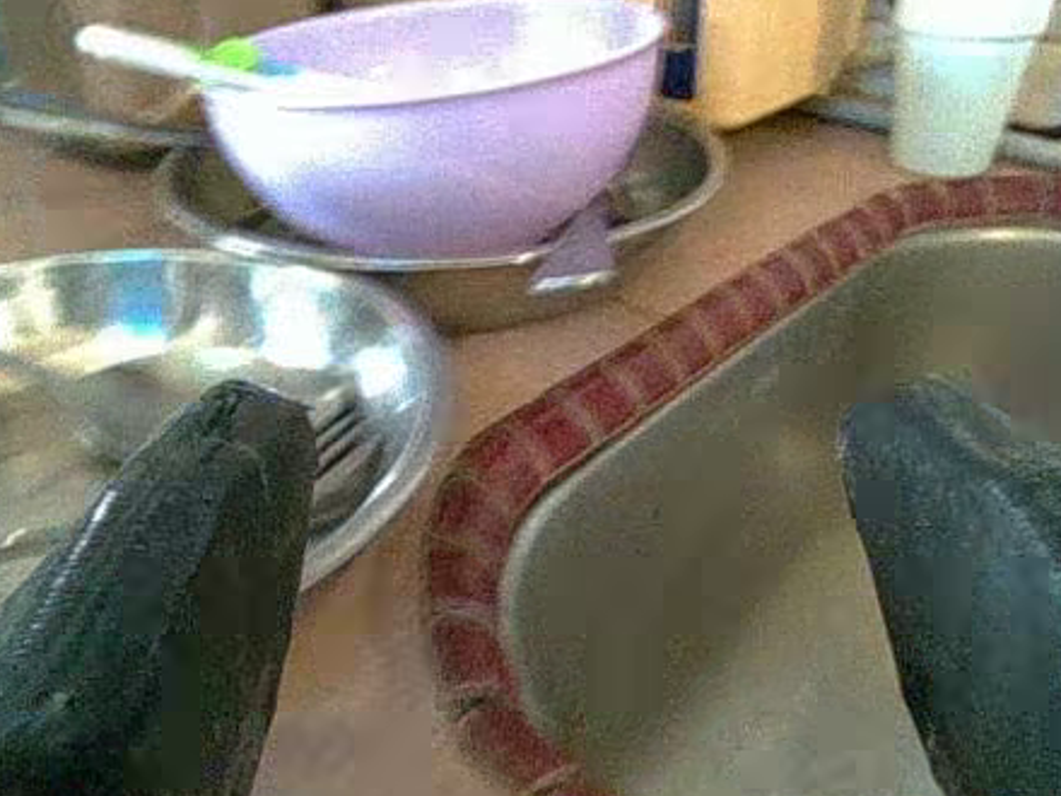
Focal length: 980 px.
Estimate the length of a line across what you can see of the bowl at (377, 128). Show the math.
Actual span ≈ 12.1 cm
Edges: (217, 135), (643, 119)
Span in the image = sqrt((643 - 217)^2 + (135 - 119)^2) = 426 px
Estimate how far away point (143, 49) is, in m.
0.26
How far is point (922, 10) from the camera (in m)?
0.34
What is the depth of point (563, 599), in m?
0.23
